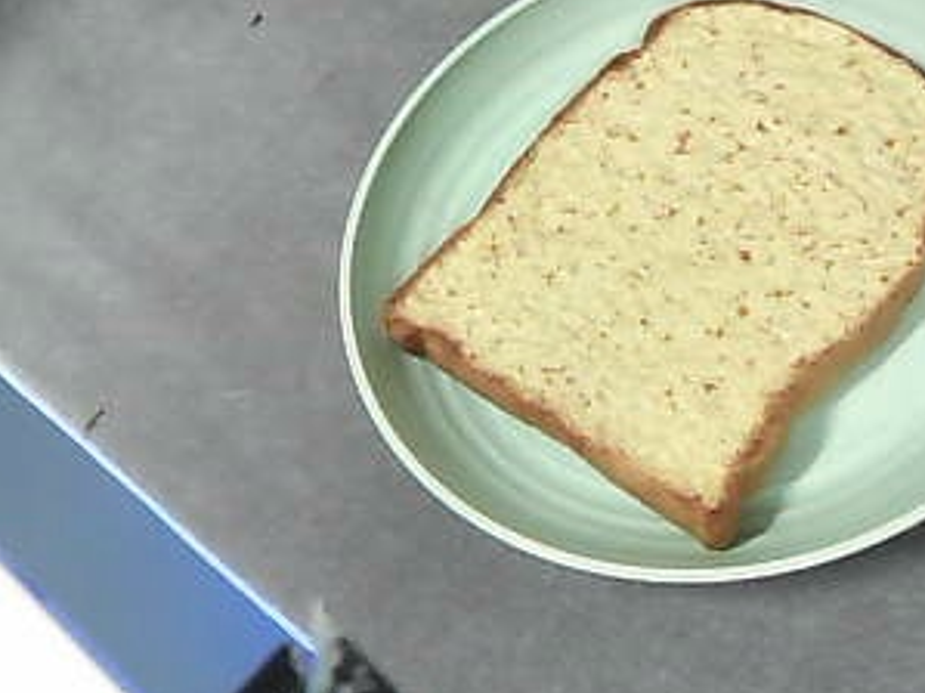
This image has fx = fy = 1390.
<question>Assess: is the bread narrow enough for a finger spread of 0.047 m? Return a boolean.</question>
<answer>false</answer>
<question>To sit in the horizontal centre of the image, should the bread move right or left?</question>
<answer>left</answer>
